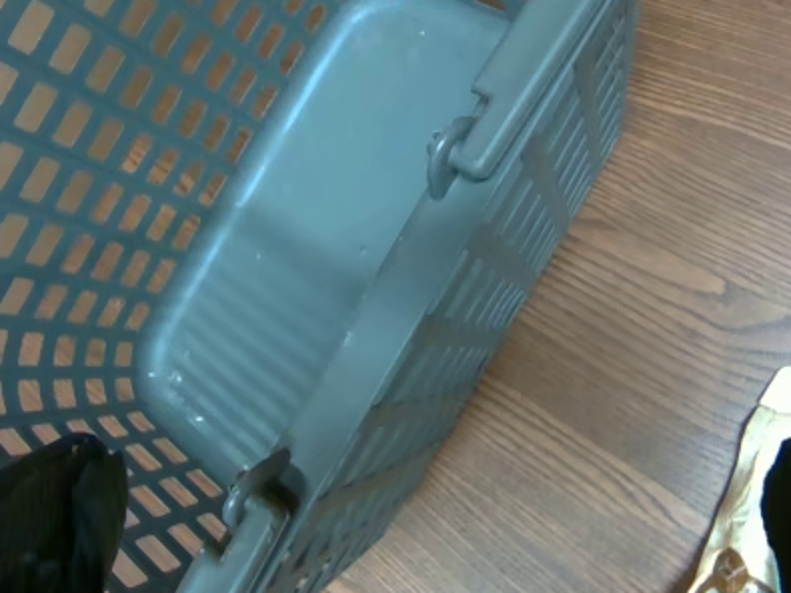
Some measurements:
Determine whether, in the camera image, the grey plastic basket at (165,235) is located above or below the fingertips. above
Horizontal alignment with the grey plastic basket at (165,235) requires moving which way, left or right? left
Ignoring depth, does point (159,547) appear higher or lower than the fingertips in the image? lower
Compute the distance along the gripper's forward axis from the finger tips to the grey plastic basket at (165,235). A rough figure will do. roughly 33 cm
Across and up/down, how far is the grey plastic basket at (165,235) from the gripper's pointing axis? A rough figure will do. 18 cm to the left / 12 cm down
